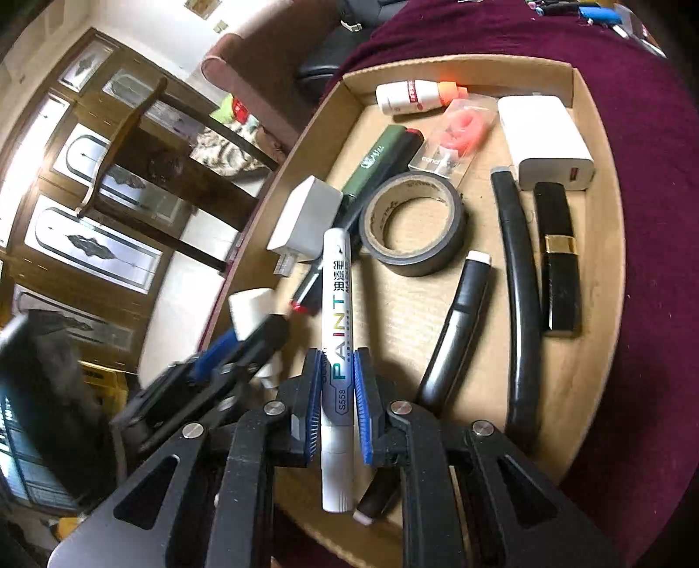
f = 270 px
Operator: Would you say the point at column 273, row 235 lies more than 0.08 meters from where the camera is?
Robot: Yes.
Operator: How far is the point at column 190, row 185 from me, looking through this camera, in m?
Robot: It's 0.638 meters away.
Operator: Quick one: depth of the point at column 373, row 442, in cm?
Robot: Roughly 6.9 centimeters.
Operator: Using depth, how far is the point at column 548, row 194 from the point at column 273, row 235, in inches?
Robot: Best guess: 6.9 inches.
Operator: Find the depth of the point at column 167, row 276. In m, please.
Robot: The camera is 2.388 meters from the point at column 167, row 276.
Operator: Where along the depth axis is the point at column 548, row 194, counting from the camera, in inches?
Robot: I'd say 3.7 inches.
